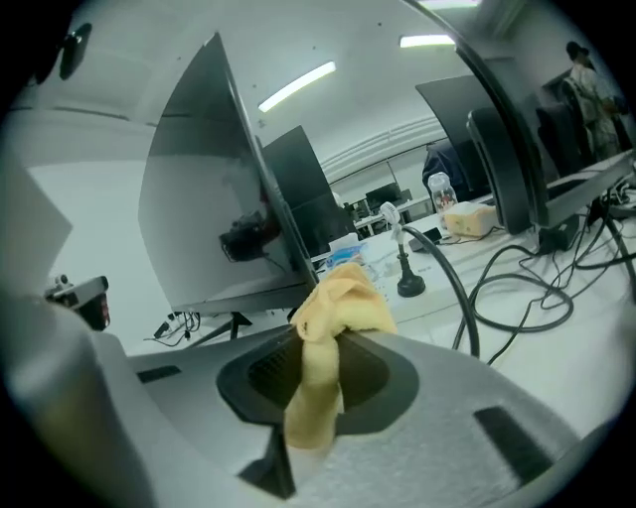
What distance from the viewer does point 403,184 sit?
283.2 cm

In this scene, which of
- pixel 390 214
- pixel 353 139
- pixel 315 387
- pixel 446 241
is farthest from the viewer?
pixel 353 139

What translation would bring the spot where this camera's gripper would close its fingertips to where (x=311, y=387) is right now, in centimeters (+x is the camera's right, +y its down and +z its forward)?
(0.2, 4.7, -2.1)

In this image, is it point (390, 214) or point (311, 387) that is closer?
point (311, 387)

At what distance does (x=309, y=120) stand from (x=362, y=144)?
146.2 centimetres

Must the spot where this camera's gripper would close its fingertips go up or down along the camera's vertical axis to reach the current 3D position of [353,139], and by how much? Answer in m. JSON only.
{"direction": "up", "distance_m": 2.319}

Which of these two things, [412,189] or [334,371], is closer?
[334,371]

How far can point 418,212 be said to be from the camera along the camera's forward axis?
286.9 centimetres

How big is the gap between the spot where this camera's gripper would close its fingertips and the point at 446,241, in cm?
41.4

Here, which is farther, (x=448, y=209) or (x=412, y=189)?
(x=412, y=189)

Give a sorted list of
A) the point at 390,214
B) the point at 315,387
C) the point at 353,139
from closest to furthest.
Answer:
the point at 315,387, the point at 390,214, the point at 353,139

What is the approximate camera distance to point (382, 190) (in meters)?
2.701

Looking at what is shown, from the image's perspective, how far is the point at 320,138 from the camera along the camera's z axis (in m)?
2.828

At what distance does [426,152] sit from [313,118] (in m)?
2.600

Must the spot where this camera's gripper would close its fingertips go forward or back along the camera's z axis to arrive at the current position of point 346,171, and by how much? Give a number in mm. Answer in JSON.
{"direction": "forward", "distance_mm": 3013}

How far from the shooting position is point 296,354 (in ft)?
0.280

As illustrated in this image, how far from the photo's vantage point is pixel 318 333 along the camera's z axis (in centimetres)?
8.4

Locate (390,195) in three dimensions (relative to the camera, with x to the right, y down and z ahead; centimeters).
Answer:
(139.8, -105.1, 269.0)

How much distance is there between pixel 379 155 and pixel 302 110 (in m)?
1.893

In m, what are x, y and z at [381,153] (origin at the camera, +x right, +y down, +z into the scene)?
(1.326, -2.052, 2.738)

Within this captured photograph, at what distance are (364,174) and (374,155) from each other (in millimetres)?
465

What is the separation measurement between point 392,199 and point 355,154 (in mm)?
1145

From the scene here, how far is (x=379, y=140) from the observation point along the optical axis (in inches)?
90.83

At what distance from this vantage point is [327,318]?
0.278 feet

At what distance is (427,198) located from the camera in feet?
6.839

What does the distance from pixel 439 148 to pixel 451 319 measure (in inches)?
40.82

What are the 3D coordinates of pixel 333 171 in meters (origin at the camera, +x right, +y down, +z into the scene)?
(0.322, -1.743, 3.100)
